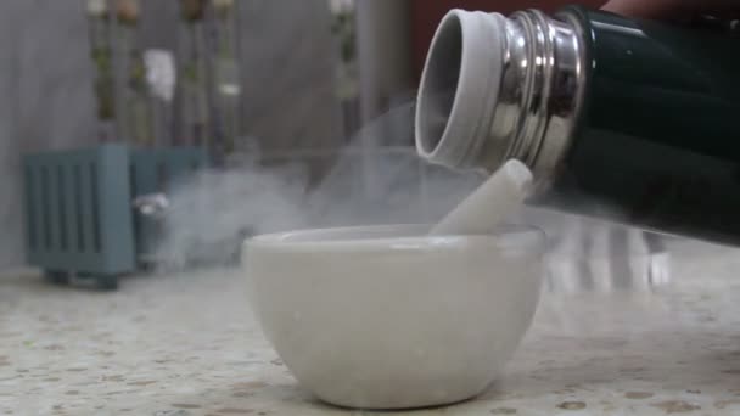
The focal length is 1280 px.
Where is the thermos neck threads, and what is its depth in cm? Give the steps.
Location: (502, 90)
Opposite edges: (416, 145), (582, 37)
Size in the image = √((582 − 416)² + (145 − 37)²) = 198 px
Actual size ≈ 6.7 cm
Distance = focal length × actual size / size in the image = 1280 × 6.7 / 198 = 43.3 cm
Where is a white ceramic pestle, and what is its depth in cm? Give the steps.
Location: (488, 202)
Opposite edges: (432, 235), (531, 172)
Size in the image = √((531 − 432)² + (235 − 172)²) = 117 px
Actual size ≈ 3.9 cm
Distance = focal length × actual size / size in the image = 1280 × 3.9 / 117 = 42.7 cm
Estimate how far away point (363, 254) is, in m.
0.408
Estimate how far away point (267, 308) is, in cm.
42.7
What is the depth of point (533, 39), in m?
0.433
